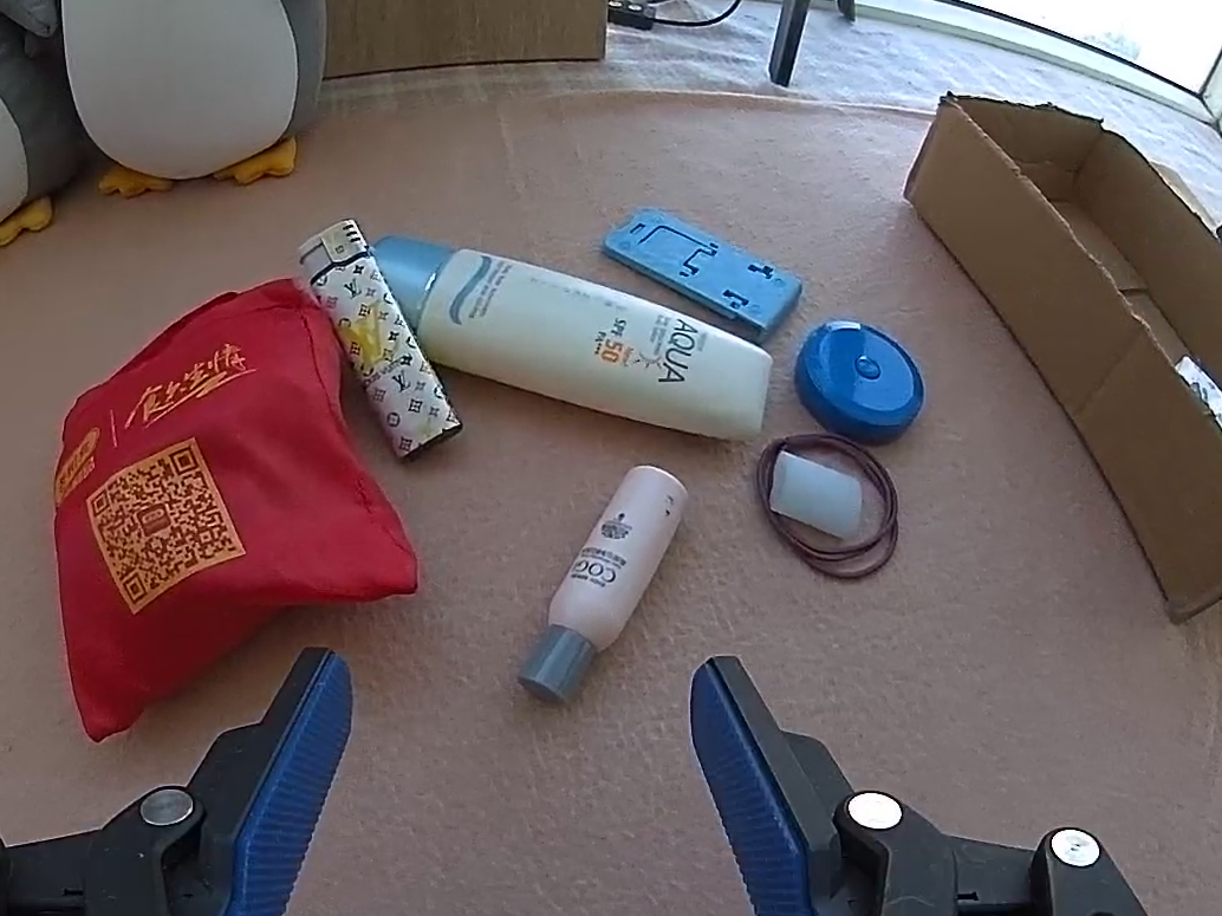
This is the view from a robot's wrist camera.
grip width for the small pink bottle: 2.1 cm
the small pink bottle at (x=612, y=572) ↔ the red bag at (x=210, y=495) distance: 10.5 cm
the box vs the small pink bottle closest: The small pink bottle
